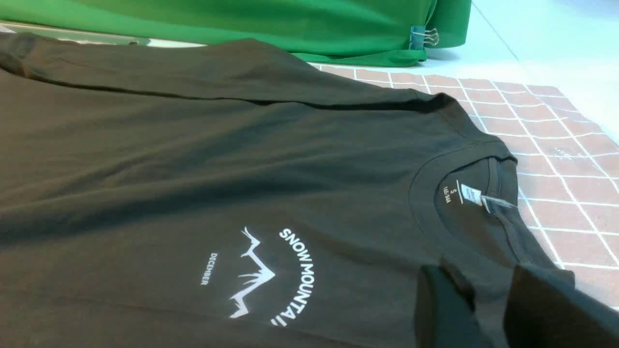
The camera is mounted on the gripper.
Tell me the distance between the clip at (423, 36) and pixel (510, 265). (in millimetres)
roughly 445 millimetres
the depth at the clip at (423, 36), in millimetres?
roughly 668 millimetres
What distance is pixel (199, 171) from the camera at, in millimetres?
roughly 387 millimetres
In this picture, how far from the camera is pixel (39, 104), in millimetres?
roughly 453 millimetres
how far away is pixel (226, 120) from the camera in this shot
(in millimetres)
roughly 462 millimetres
